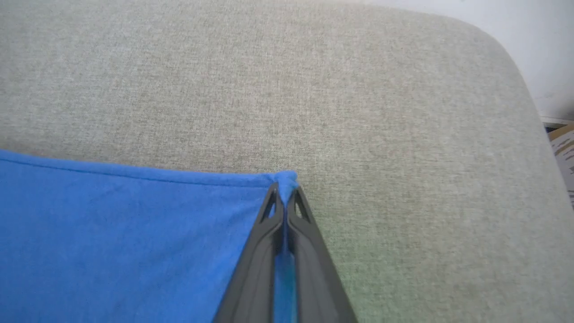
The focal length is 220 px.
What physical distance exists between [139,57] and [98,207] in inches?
4.32

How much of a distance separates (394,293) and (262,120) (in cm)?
12.9

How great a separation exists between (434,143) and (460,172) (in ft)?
0.087

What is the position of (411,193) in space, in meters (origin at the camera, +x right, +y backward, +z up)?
(0.081, -0.140, -0.021)

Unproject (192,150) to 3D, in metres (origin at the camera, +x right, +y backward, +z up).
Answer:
(-0.057, -0.134, 0.006)

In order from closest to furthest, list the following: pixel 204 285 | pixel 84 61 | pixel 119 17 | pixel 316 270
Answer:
1. pixel 316 270
2. pixel 204 285
3. pixel 84 61
4. pixel 119 17

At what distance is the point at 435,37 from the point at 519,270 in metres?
0.203

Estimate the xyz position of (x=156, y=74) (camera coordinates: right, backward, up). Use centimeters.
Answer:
(-9.1, -15.4, 6.1)

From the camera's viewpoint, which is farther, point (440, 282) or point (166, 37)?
point (166, 37)

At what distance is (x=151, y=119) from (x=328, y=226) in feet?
0.421

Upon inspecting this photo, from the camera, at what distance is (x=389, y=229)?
13.1 centimetres

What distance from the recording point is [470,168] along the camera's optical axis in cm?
15.3

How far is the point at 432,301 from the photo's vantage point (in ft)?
0.396

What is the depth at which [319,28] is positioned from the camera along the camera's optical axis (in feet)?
0.626

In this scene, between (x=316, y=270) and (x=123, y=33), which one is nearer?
(x=316, y=270)

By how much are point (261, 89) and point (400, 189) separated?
0.377 ft

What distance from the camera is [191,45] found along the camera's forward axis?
0.168 meters

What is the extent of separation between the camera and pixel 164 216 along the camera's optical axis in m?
0.117

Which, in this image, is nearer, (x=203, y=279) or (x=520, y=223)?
(x=203, y=279)

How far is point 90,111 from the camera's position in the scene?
0.138 m

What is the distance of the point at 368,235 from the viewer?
128 millimetres

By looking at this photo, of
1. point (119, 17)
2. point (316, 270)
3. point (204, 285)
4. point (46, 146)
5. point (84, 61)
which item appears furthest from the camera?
point (119, 17)

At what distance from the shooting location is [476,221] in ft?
0.459
